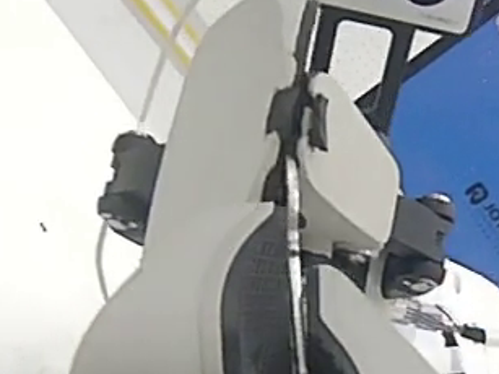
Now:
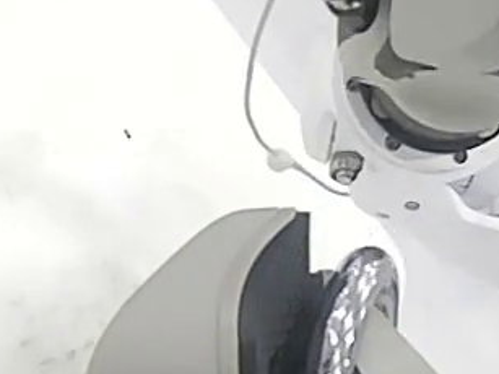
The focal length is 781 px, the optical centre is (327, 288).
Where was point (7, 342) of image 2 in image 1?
out of view
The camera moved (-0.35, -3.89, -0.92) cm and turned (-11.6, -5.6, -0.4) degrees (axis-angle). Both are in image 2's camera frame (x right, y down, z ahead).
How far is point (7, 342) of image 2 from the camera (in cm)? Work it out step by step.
In image 1: out of view, so can't triangulate
Estimated depth: about 33.5 cm
